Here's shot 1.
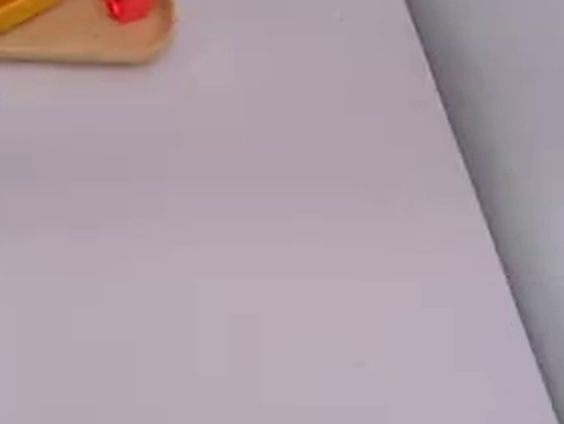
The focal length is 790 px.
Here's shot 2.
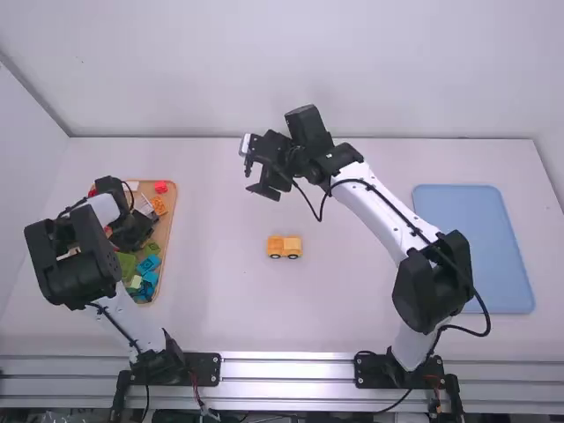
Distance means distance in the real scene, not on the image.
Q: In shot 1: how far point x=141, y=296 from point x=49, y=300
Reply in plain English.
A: That's roughly 4.6 centimeters.
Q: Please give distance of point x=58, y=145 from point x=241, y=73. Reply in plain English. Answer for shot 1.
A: Best guess: 12.7 centimeters.
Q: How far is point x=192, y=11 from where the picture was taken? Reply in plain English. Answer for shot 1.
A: 48.5 centimeters.
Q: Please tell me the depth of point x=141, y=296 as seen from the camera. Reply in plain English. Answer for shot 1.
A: Depth: 38.7 centimeters.
